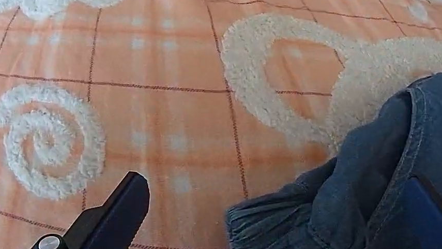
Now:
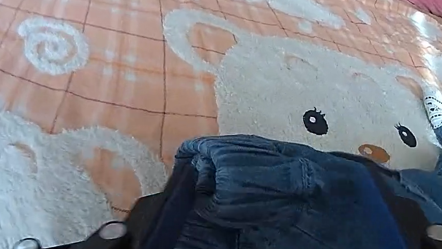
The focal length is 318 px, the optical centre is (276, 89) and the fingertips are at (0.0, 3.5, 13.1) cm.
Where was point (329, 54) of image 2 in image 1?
out of view
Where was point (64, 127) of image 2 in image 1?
out of view
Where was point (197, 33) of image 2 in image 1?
[280, 62]
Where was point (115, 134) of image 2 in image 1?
out of view
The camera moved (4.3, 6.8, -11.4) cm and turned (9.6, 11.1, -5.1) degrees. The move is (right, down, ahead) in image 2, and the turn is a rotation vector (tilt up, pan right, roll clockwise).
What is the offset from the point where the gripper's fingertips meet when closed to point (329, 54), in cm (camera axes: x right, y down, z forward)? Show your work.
In image 1: out of view, so can't triangulate
Depth ≈ 37.9 cm
Right of the camera ≈ 6.4 cm
Down from the camera ≈ -4.3 cm
From the fingertips = (right, down, depth) − fingertips = (6.4, -4.3, 37.9) − (0.0, 3.5, 13.1) = (6.4, -7.8, 24.8) cm
Between the fingers? no
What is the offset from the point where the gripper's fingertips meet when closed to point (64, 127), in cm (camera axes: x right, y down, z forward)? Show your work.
In image 1: out of view, so can't triangulate
Depth ≈ 16.9 cm
Right of the camera ≈ -13.5 cm
Down from the camera ≈ 2.4 cm
From the fingertips = (right, down, depth) − fingertips = (-13.5, 2.4, 16.9) − (0.0, 3.5, 13.1) = (-13.5, -1.1, 3.8) cm
Between the fingers? no
